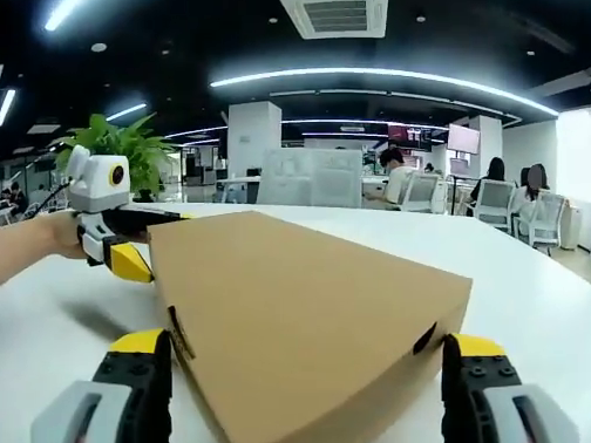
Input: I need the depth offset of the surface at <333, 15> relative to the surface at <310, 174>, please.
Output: approximately 0.70 metres
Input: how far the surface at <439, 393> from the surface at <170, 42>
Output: approximately 3.45 metres
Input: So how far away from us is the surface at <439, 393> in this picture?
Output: approximately 0.13 metres
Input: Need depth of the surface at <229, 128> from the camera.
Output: approximately 4.85 metres
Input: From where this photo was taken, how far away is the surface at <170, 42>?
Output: approximately 2.12 metres
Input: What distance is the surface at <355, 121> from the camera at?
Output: approximately 5.20 metres
